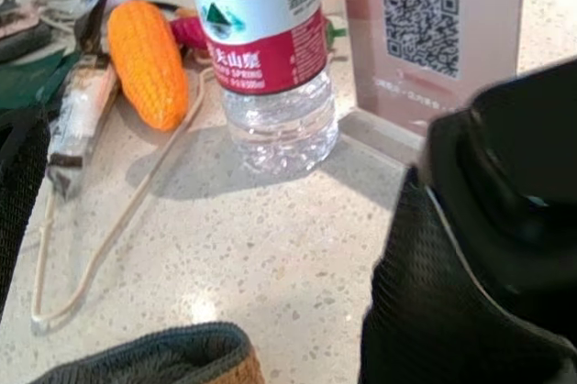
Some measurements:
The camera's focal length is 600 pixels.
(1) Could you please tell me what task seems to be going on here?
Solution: Possibly picking up or tidying tabletop items
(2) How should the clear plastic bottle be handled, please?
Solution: Grip it gently and keep it upright
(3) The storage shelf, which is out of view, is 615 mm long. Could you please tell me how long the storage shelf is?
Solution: 615 mm
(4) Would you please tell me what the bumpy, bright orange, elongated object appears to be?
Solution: It appears to be an ear of corn, possibly a toy one.
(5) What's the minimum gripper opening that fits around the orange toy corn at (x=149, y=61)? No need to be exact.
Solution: 5 centimeters
